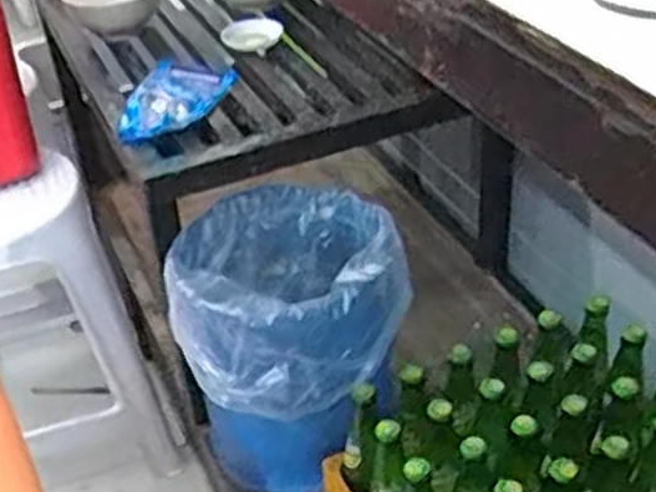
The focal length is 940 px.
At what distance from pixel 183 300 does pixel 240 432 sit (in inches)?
8.45

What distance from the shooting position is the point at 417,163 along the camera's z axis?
1.71m

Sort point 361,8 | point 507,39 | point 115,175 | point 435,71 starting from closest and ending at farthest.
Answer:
point 507,39
point 435,71
point 361,8
point 115,175

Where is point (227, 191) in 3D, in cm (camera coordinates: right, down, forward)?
(-11.8, -6.3, 109.8)

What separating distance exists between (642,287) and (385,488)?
1.423 feet

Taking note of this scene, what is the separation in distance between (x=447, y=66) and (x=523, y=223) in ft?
3.83

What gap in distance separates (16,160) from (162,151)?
240mm

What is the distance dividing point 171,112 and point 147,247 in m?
0.56

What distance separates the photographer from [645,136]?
21.7cm

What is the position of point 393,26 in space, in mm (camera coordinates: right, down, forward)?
(22, -74, 331)

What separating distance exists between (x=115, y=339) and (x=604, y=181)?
110.8 cm

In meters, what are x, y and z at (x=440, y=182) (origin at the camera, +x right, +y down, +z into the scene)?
(0.193, -0.108, 1.657)

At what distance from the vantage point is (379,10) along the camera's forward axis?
1.115ft

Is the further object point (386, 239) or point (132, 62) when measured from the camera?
point (132, 62)

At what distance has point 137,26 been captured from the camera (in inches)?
54.94

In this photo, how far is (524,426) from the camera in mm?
935

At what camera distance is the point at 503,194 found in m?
1.47

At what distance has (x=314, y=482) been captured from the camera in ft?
3.57

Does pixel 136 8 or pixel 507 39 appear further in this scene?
pixel 136 8

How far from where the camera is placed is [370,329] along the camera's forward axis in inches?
39.05

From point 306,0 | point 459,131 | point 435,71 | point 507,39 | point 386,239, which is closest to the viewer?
point 507,39

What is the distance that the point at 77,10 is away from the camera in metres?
1.42

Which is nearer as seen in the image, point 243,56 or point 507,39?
point 507,39
